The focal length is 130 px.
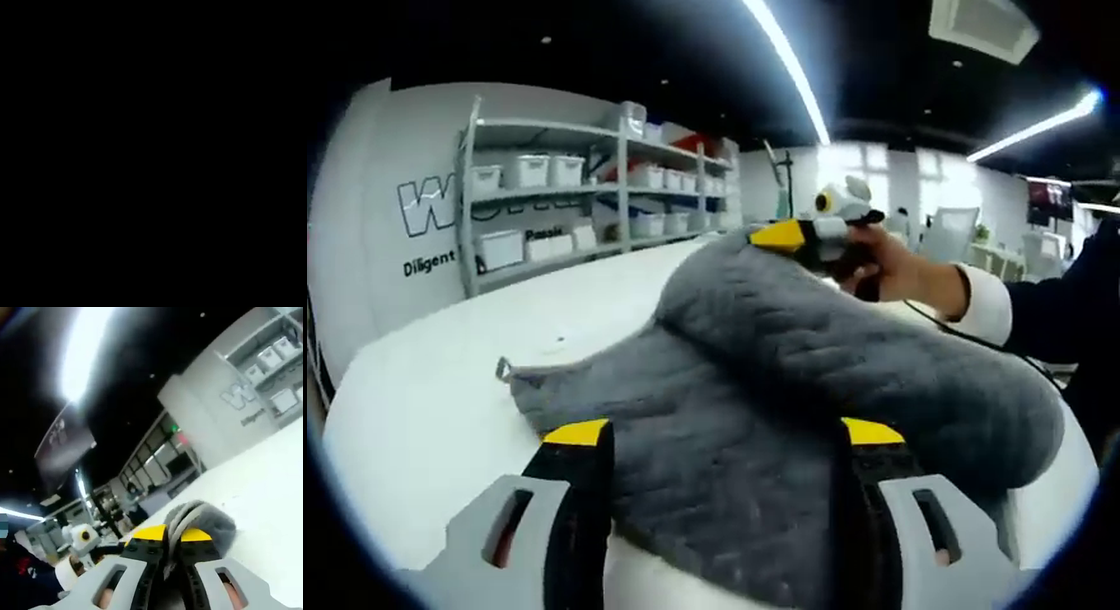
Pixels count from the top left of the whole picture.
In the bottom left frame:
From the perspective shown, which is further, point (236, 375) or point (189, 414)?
point (189, 414)

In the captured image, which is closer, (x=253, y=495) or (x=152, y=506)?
(x=253, y=495)

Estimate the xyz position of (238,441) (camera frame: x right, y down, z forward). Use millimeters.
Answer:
(1631, -335, 2129)

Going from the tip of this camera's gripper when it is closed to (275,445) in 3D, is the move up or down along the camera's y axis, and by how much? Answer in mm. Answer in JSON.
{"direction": "up", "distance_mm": 123}

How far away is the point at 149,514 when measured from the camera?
2.68 m

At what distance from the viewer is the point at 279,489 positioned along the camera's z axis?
16.8cm

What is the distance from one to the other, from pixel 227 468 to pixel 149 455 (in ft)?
13.68

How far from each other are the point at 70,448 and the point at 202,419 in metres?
2.38

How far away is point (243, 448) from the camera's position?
6.872 feet

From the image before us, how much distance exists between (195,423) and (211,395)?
26.56 inches

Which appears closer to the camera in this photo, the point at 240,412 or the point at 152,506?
the point at 240,412

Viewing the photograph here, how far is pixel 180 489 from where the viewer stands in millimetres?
2311

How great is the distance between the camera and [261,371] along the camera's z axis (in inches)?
42.65

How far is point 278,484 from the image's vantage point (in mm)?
184

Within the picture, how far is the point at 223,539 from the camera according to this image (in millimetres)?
176

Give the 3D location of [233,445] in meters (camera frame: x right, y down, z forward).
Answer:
(1.568, -0.278, 2.221)

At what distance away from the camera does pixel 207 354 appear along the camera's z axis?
6.283ft

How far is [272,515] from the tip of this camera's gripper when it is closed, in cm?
16.8

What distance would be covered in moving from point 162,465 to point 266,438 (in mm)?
3294

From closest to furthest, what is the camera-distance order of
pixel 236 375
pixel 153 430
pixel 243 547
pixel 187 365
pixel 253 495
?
pixel 243 547, pixel 253 495, pixel 236 375, pixel 187 365, pixel 153 430

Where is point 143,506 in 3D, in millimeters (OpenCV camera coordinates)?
(-196, 1020, 2719)

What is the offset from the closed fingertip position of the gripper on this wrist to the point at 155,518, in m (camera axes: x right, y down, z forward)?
(-0.011, 0.237, 0.495)

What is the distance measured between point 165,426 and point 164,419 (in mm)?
214

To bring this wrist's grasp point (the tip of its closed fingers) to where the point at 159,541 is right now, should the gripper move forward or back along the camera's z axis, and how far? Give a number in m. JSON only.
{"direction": "back", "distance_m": 0.050}

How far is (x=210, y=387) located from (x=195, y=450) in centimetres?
134.0

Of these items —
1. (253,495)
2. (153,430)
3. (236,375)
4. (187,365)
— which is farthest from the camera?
(153,430)

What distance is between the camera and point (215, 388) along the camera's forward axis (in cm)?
212.6
